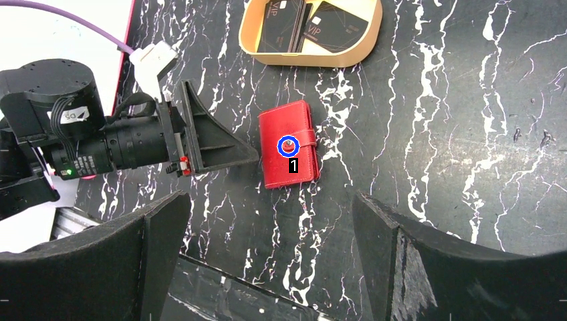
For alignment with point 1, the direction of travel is right.
